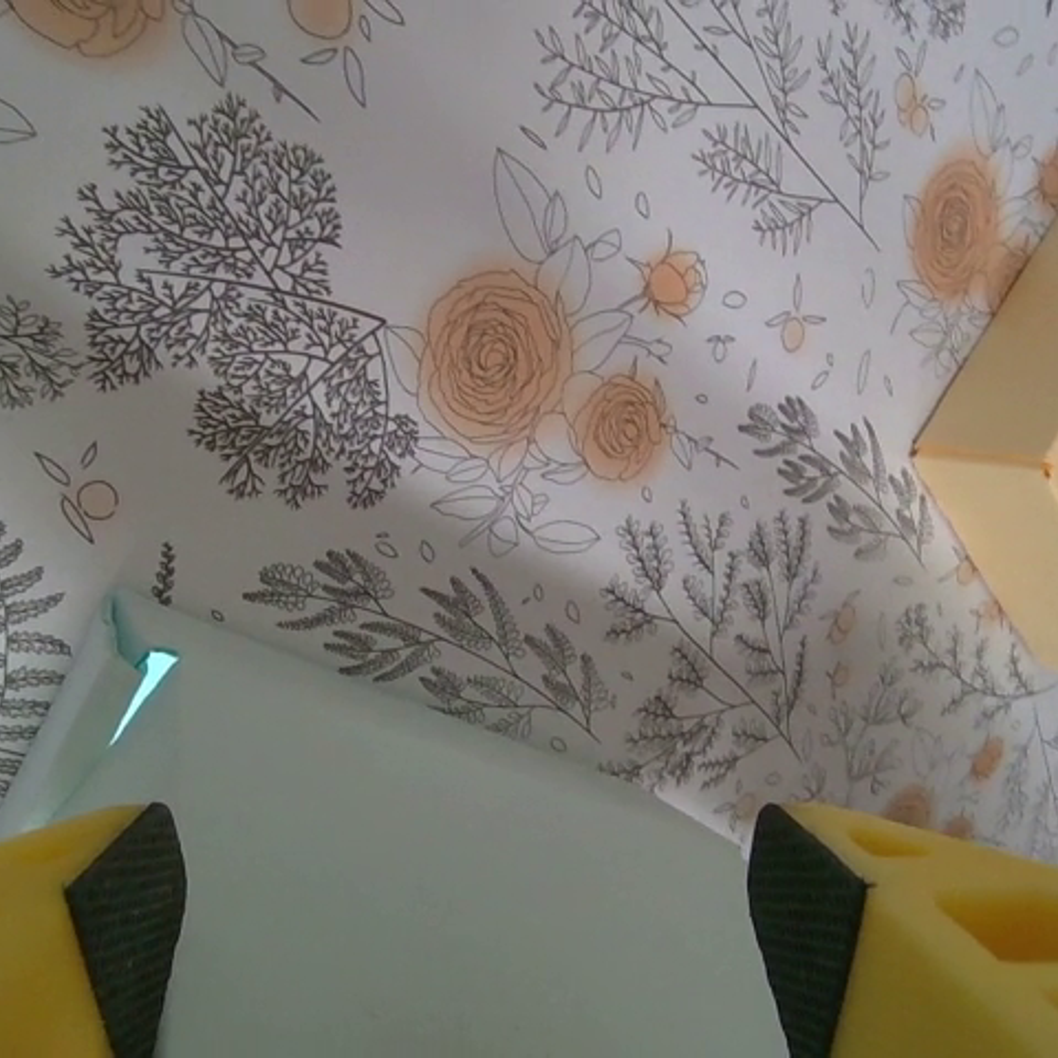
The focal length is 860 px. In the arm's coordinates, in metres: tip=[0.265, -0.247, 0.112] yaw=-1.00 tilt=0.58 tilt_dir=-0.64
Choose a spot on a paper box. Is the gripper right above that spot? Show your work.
Paper box: pixel (1030, 452)
Going straight down, the gripper lands at: (210, 599)
Offset right in the image ≈ 0.229 m
Offset up in the image ≈ 0.012 m
Image right, in the arm's axes = (cos(yaw), sin(yaw)) = (cos(-1.00), sin(-1.00)) = (0.540, -0.841)
Image up, in the arm's axes = (-sin(yaw), cos(yaw)) = (0.841, 0.540)
Move = offset right * image right + offset up * image up = 0.229 * (0.540, -0.841) + 0.012 * (0.841, 0.540) = (0.134, -0.186) m
New position = tip + move = (0.265, -0.247) + (0.134, -0.186) = (0.399, -0.433) m
Distance to move = sqrt(0.134^2 + (-0.186)^2) = 0.229 m
Lined up (within 0.02 m)? 0.229 >= 0.02, so no
